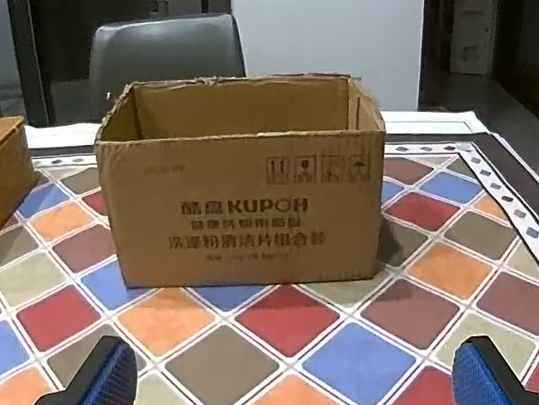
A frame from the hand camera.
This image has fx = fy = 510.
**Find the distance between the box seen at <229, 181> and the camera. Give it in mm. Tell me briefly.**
Roughly 401 mm from the viewpoint.

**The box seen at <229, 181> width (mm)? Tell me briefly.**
Around 227 mm across.

